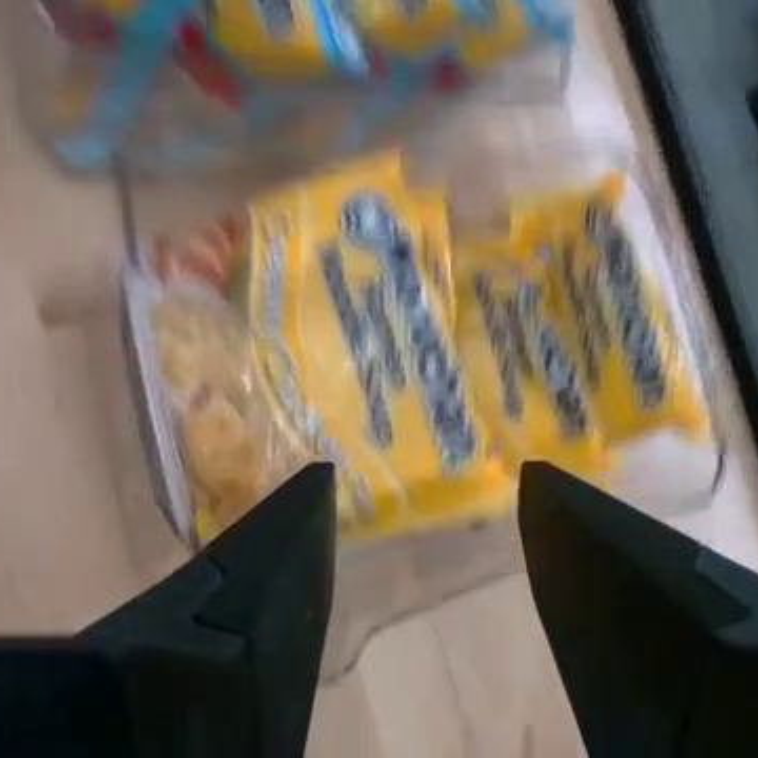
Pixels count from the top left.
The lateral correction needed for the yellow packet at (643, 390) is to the right.
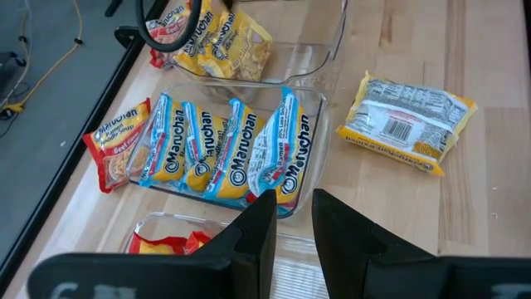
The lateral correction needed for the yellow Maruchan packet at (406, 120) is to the right.
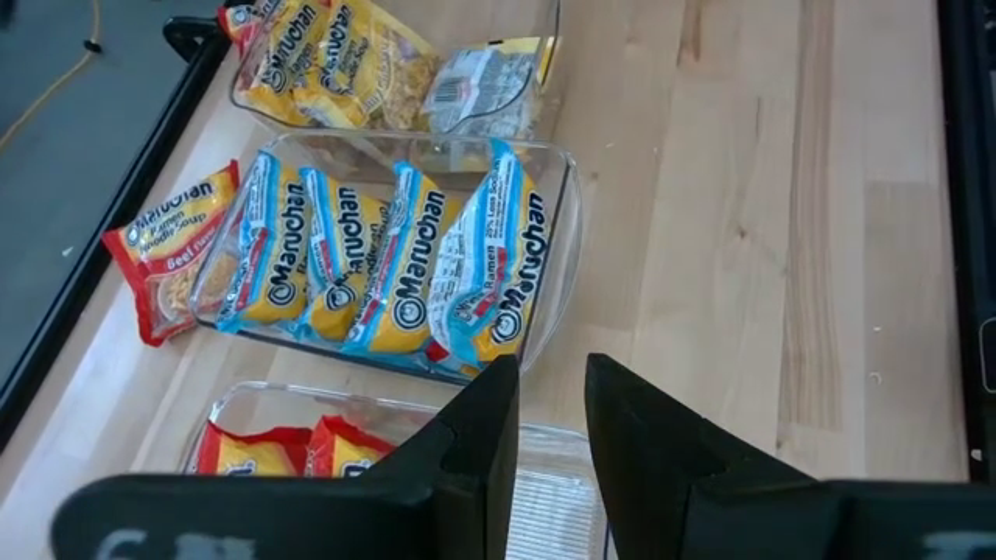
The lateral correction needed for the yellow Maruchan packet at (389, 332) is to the left.
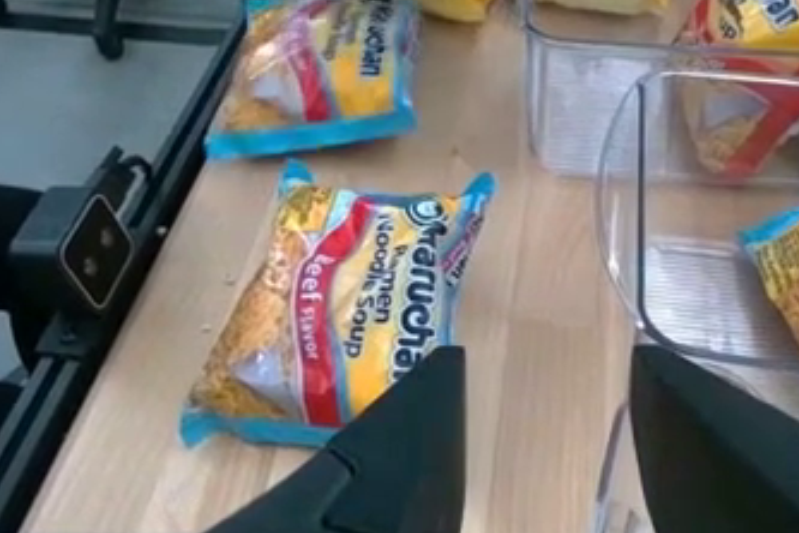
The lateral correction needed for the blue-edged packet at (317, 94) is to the left.
